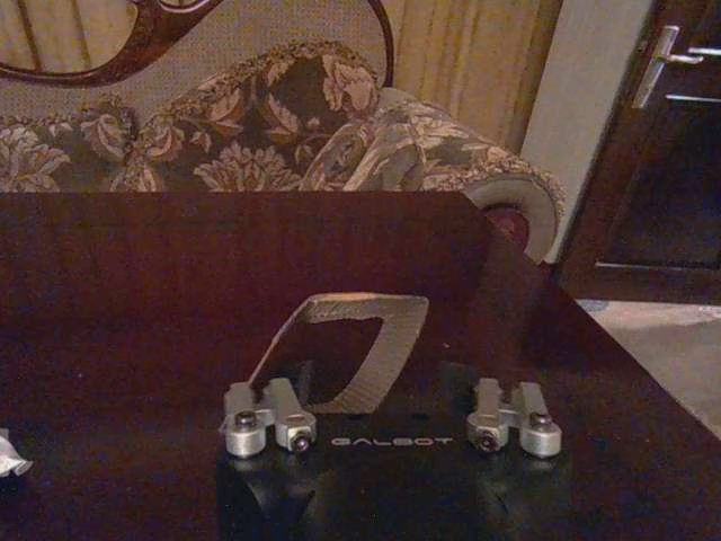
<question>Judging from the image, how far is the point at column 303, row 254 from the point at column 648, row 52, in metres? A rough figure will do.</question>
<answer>1.53 m.</answer>
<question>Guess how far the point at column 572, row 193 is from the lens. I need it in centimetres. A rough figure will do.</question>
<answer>170 cm.</answer>
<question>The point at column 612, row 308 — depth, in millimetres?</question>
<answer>1783 mm.</answer>
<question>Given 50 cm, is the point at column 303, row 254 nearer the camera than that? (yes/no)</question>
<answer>Yes.</answer>
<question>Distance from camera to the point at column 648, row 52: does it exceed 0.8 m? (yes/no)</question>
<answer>Yes.</answer>
